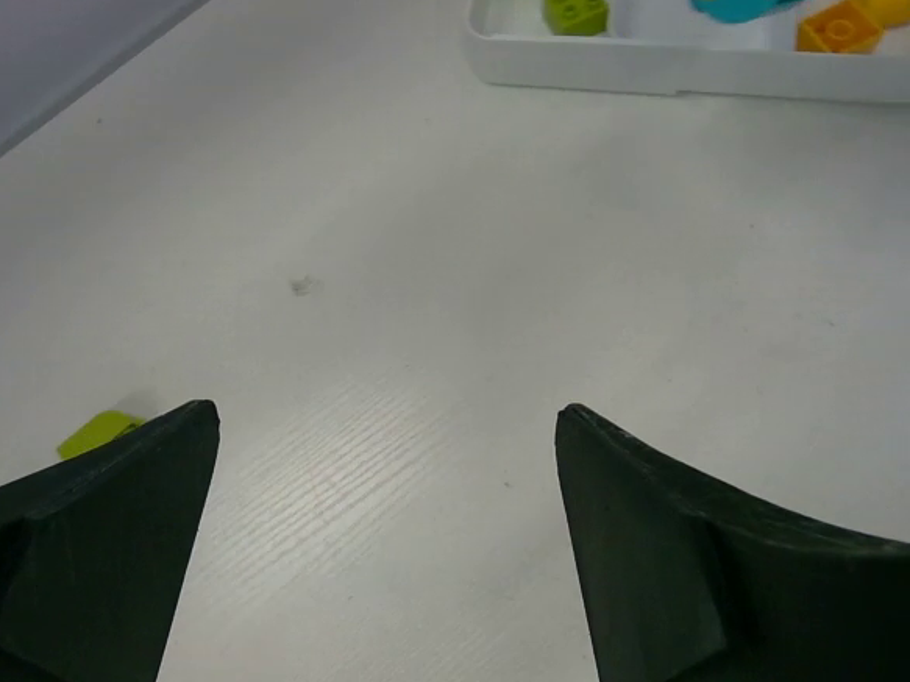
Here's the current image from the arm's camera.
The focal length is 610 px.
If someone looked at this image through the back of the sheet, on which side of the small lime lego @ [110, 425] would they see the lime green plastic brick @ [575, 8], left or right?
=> left
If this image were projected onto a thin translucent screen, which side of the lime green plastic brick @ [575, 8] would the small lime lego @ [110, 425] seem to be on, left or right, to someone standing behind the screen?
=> right
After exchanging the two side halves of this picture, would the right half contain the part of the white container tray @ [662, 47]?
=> no
